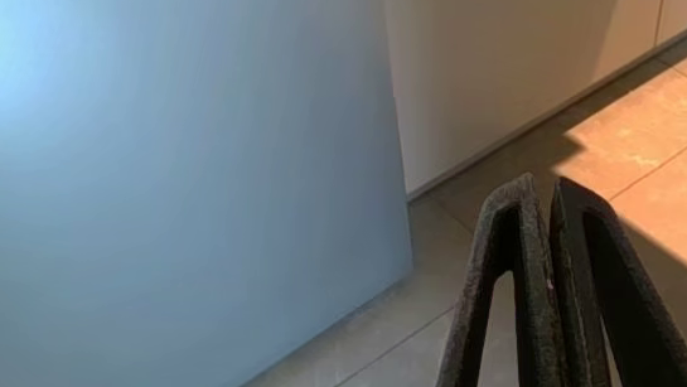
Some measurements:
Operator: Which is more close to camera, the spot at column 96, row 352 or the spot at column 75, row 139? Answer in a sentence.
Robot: That's the spot at column 75, row 139.
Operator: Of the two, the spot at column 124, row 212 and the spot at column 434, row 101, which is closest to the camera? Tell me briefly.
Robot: Should be the spot at column 124, row 212.
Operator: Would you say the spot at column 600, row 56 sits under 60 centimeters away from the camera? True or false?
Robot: false
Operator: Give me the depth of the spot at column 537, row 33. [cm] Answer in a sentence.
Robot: It's roughly 123.0 centimeters from the lens.
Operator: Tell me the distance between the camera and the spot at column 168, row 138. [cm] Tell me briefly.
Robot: About 87.2 centimeters from the camera.
